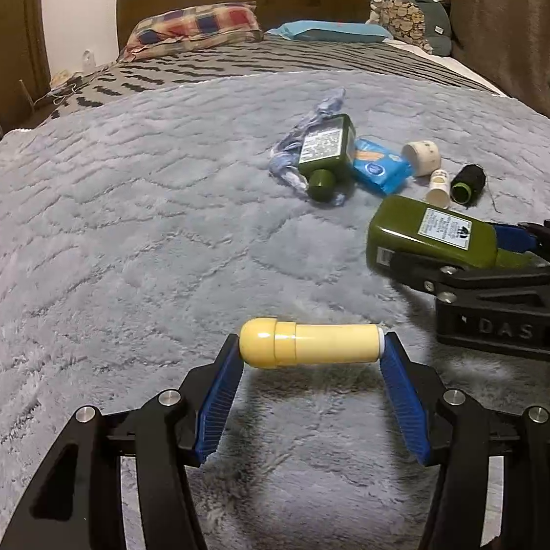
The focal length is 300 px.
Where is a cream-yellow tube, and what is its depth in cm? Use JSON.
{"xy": [307, 342], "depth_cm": 11.1}
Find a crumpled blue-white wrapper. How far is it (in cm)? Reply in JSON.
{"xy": [283, 164], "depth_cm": 24.4}
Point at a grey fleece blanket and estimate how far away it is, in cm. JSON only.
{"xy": [116, 222], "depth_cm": 20.6}
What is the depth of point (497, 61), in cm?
83.1
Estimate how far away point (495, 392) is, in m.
0.128
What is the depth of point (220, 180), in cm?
25.1
